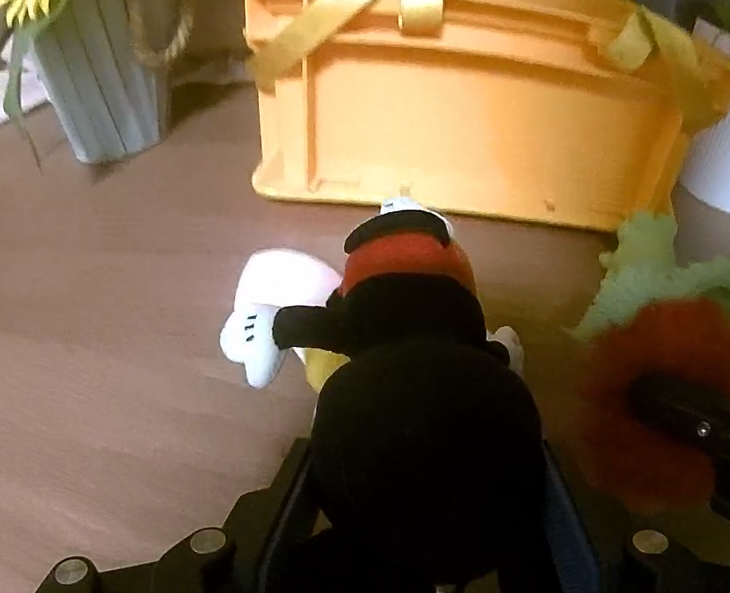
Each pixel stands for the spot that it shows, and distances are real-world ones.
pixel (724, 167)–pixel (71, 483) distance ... 49.6 cm.
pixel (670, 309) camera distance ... 14.2 cm.
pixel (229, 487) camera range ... 17.9 cm.
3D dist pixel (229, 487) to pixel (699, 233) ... 36.9 cm.
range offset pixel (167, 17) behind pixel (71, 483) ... 13.6 cm.
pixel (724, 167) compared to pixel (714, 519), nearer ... Pixel (714, 519).
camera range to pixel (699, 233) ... 31.8 cm.
